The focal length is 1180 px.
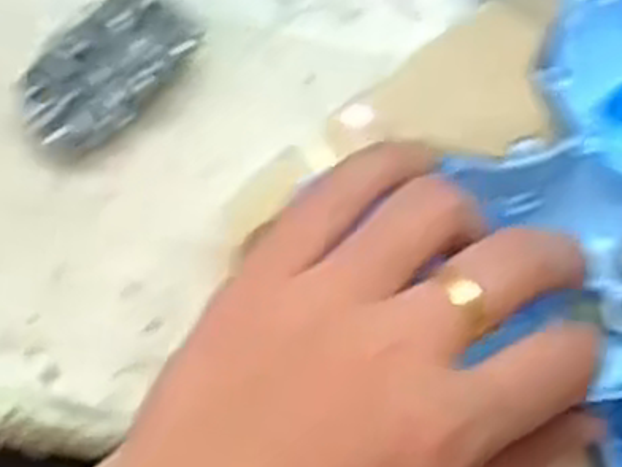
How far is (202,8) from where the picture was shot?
36.7 cm

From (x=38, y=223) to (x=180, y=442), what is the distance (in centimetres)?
11.2

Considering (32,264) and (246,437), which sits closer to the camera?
(246,437)

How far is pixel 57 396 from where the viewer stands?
0.352m

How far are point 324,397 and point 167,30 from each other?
0.141 m

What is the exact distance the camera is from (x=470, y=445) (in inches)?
10.19

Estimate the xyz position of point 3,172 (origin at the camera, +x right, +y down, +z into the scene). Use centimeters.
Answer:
(-9.2, -1.8, 36.2)

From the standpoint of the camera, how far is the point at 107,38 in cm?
35.0

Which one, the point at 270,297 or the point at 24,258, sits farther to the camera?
the point at 24,258

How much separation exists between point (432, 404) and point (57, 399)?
0.140 metres

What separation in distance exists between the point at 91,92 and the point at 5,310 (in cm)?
6.9

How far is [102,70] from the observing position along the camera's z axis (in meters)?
0.351

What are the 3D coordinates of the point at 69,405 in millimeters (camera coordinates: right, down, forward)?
(-71, 51, 353)

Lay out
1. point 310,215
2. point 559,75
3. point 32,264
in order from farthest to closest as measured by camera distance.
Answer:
point 32,264, point 559,75, point 310,215

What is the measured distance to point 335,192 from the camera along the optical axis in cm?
28.8

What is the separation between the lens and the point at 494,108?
317mm

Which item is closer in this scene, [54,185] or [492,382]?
[492,382]

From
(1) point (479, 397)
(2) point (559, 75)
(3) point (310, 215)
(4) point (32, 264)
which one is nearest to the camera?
(1) point (479, 397)

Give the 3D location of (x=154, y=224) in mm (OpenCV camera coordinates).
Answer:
(-47, -3, 361)

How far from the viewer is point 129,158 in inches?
14.32

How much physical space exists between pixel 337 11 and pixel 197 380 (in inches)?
5.62

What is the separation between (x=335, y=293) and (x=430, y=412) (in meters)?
0.036

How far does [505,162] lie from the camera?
0.313 metres
